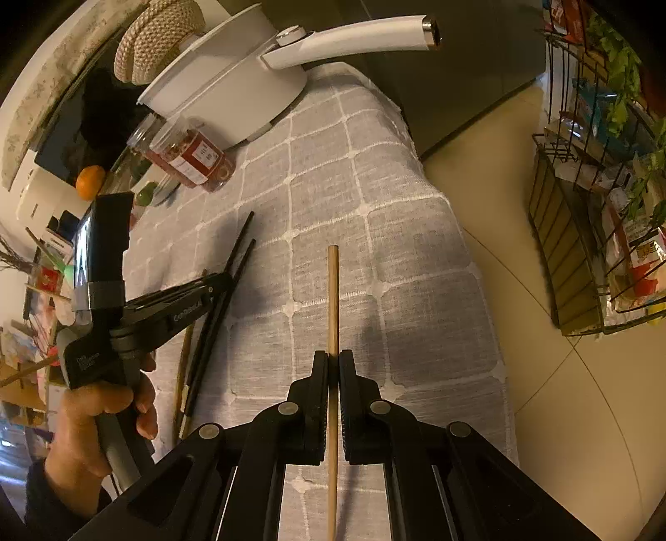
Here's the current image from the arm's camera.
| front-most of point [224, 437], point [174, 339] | point [224, 437] |
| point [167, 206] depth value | 37.4 centimeters |
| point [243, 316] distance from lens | 22.2 centimeters |
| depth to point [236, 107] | 25.0 centimeters |
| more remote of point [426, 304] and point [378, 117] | point [378, 117] |
